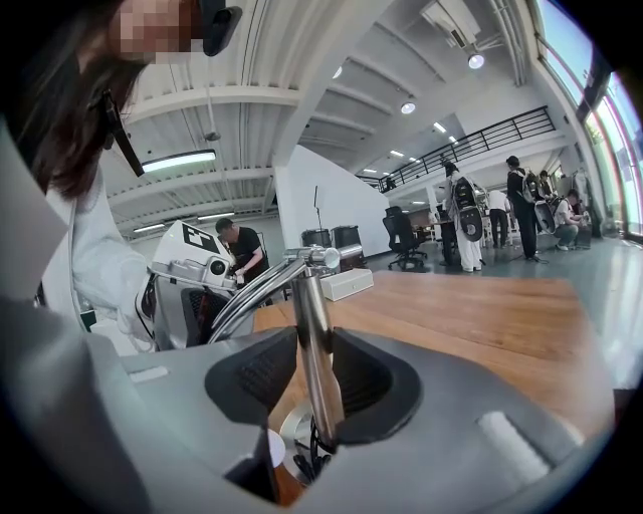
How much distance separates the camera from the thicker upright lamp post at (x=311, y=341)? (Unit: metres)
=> Its depth is about 0.10 meters.
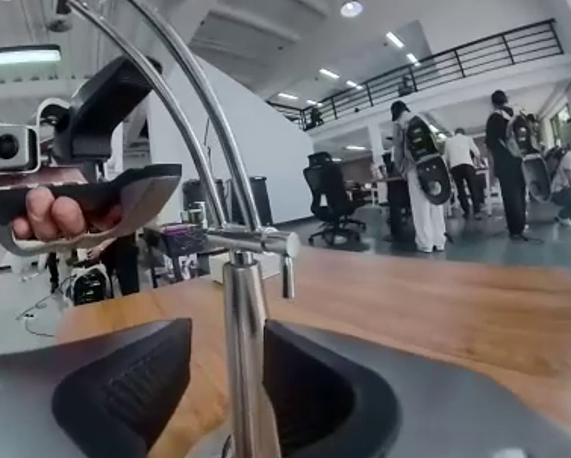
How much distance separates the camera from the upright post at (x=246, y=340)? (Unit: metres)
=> Its depth is about 0.12 meters.
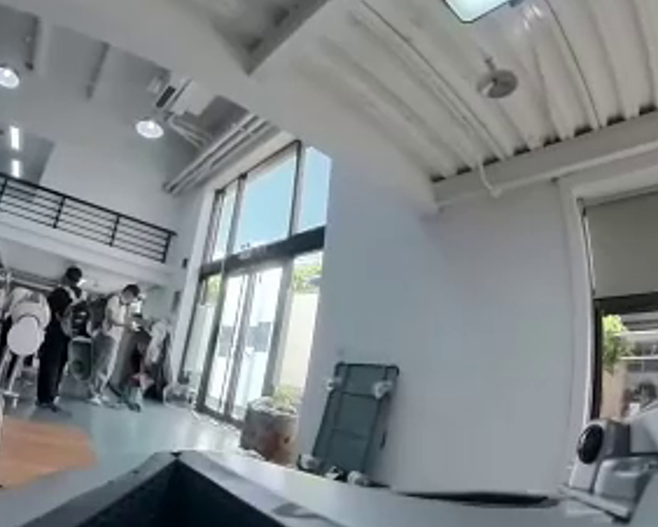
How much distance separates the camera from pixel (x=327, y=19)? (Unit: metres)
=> Its depth is about 1.59 meters.
